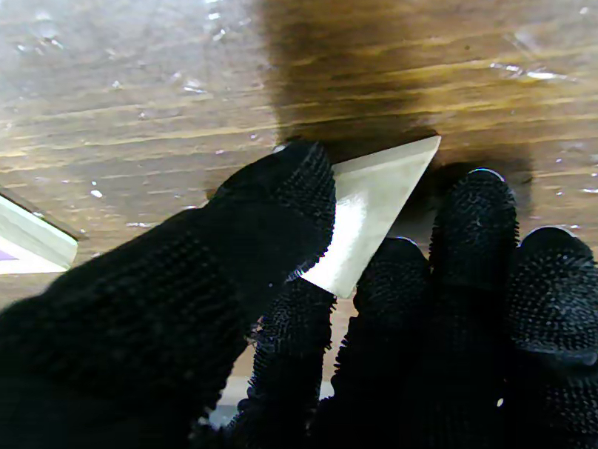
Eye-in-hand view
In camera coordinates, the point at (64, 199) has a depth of 0.120m.
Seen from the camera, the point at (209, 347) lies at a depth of 0.062m.
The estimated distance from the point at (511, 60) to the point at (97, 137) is 0.083m.
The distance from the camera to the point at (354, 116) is 0.075m.
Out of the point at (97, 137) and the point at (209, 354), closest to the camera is the point at (209, 354).
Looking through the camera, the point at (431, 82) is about 0.065m away.
